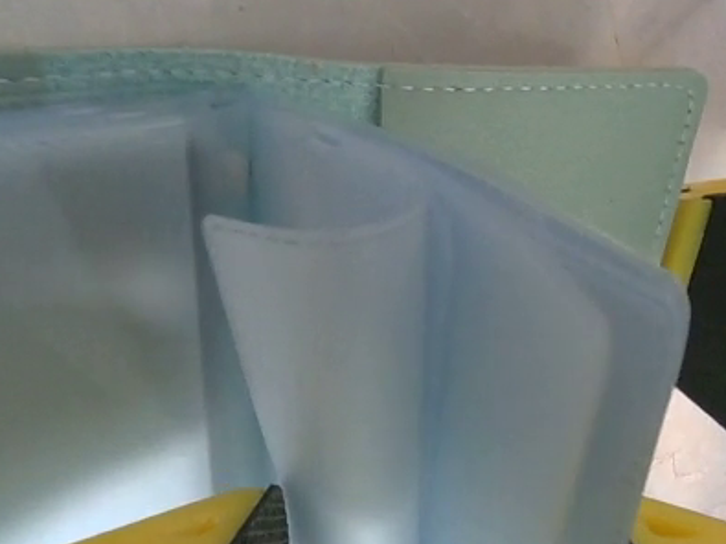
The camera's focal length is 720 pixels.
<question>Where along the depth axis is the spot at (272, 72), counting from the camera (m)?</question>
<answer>~0.10 m</answer>
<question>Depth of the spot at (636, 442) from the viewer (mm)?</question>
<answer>~63 mm</answer>
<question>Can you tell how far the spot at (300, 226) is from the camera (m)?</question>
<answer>~0.10 m</answer>
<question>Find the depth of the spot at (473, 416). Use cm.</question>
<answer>~8 cm</answer>
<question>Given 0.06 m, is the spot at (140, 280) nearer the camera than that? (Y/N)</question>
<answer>N</answer>
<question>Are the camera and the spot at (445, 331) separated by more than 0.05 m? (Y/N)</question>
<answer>Y</answer>
